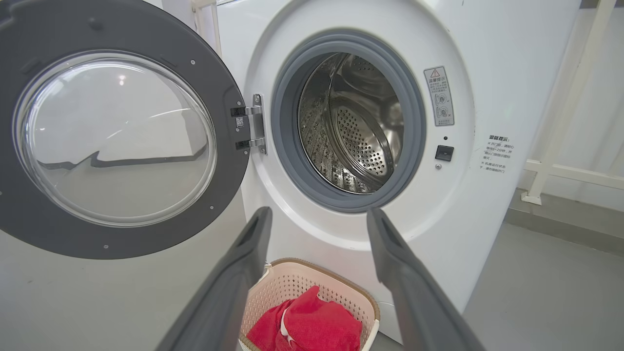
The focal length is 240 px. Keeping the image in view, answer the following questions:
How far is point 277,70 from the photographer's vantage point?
1.601ft

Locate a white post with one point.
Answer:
(561, 121)

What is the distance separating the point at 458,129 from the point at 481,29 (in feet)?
0.391

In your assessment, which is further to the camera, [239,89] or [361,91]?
[361,91]

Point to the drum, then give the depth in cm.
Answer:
[355,126], 81.6 cm

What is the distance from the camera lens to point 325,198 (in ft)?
1.767

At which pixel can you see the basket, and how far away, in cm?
(360, 302), 53.0 cm

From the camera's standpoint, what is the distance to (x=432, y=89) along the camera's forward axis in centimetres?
33.5

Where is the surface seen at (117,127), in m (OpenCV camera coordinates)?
(-0.317, -0.110, 0.385)

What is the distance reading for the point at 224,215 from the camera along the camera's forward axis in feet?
3.543

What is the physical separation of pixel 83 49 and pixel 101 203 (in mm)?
244

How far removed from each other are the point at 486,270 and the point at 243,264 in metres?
0.923

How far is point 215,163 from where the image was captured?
51.4 cm

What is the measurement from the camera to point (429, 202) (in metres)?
0.394

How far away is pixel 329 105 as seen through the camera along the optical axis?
2.732ft

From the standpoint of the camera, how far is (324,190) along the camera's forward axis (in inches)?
22.09

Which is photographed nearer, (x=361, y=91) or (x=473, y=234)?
(x=473, y=234)

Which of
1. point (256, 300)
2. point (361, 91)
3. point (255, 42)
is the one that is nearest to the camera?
point (255, 42)

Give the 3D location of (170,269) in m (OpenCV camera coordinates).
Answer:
(-0.461, 0.243, 0.781)

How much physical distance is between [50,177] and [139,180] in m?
0.120
